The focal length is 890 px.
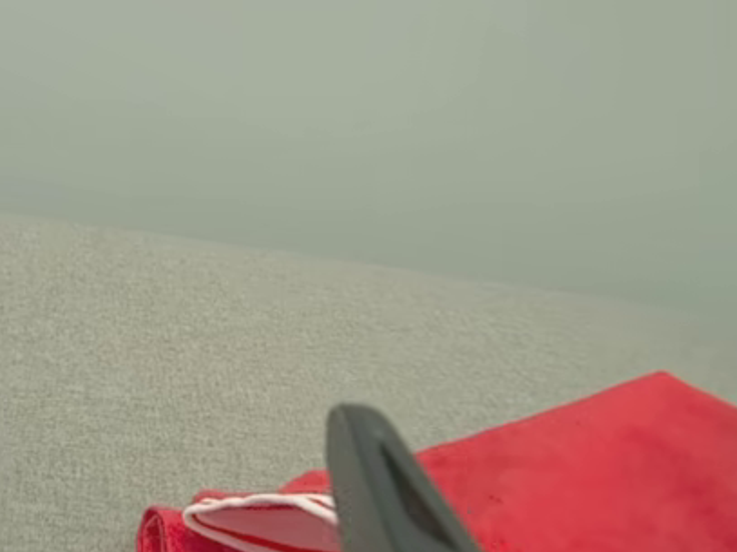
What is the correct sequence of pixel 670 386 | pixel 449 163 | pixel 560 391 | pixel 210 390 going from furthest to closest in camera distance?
pixel 449 163 → pixel 560 391 → pixel 210 390 → pixel 670 386

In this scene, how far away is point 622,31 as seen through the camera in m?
0.775

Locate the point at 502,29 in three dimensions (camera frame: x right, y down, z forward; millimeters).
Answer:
(95, -187, 753)

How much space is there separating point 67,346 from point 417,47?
0.494 metres

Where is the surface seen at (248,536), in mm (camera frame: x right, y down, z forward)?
(-30, 67, 225)

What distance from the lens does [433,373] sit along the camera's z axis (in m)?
0.382

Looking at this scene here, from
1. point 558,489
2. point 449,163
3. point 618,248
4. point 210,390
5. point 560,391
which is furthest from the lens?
point 618,248

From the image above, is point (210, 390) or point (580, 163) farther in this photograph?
point (580, 163)

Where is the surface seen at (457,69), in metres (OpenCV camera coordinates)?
(0.063, -0.160, 0.758)

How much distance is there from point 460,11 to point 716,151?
253 millimetres

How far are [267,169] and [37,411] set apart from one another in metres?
0.501

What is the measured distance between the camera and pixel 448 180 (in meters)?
0.796

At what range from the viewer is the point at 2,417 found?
265 mm

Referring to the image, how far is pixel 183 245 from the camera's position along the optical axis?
45.5 centimetres

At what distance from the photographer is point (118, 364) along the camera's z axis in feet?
1.025

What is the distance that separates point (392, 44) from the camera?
28.99 inches

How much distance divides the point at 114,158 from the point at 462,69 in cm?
28.3

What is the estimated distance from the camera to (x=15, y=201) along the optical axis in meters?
0.711

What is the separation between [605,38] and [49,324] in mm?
572

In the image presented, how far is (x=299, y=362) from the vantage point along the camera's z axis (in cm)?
35.3

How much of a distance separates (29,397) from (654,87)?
644 mm

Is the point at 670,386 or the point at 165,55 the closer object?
the point at 670,386

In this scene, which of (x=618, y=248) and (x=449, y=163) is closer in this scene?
(x=449, y=163)
